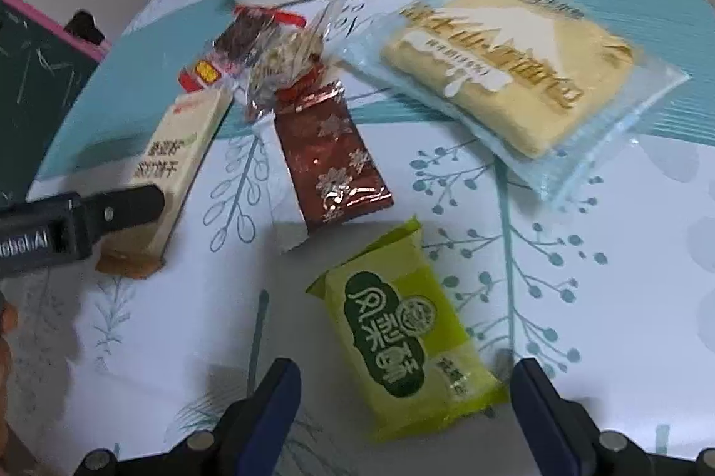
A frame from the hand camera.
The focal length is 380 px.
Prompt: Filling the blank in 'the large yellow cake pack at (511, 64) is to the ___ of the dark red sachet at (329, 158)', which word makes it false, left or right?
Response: left

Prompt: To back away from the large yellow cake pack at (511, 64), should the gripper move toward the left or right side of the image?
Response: left

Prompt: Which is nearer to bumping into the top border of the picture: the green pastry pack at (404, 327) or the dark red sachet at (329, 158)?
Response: the dark red sachet

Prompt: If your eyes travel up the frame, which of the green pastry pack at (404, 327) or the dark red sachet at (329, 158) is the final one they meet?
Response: the dark red sachet

